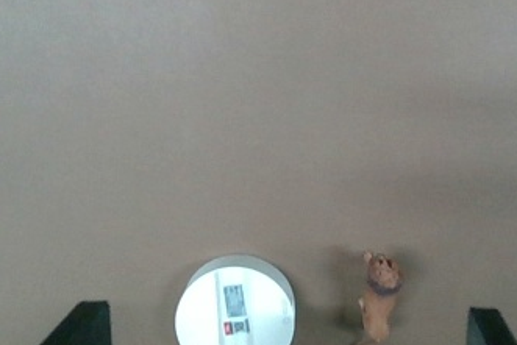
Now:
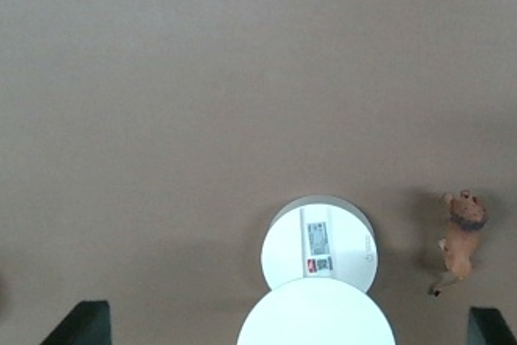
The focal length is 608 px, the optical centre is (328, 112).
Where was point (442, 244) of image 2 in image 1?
[361, 303]
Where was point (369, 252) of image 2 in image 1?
[286, 315]
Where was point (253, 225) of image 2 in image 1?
[169, 286]
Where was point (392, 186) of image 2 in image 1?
[312, 245]
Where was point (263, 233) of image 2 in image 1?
[178, 295]
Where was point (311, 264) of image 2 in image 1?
[228, 327]
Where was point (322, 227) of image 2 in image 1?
[238, 289]
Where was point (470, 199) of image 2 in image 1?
[385, 263]
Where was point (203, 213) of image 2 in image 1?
[117, 274]
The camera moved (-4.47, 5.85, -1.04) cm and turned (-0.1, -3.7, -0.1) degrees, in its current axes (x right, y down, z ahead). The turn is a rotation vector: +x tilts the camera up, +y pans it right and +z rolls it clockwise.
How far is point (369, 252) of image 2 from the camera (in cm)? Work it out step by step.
Match in image 1: (286, 315)
Lens distortion: small
Corrected for the turn = (286, 315) rotated by (0.1, 3.7, 0.1) degrees = (325, 313)
Disparity in y = 313 - 252 = 61 px
Pixels from centre = 313 - 112 = 201 px
Depth = (focal length * move down - pixels from centre * move ahead) / disparity = (608 * 5.85 - 201 * (-1.04)) / 61 = (3556.8 - (-209.04)) / 61 = 3765.84 / 61 = 61.7 cm
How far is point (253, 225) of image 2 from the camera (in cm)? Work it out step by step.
Match in image 1: (169, 286)
Lens distortion: small
Corrected for the turn = (169, 286) rotated by (0.1, 3.7, 0.1) degrees = (210, 282)
Disparity in y = 282 - 225 = 57 px
Pixels from centre = 282 - 112 = 170 px
Depth = (focal length * move down - pixels from centre * move ahead) / disparity = (608 * 5.85 - 170 * (-1.04)) / 57 = (3556.8 - (-176.8)) / 57 = 3733.6 / 57 = 65.5 cm
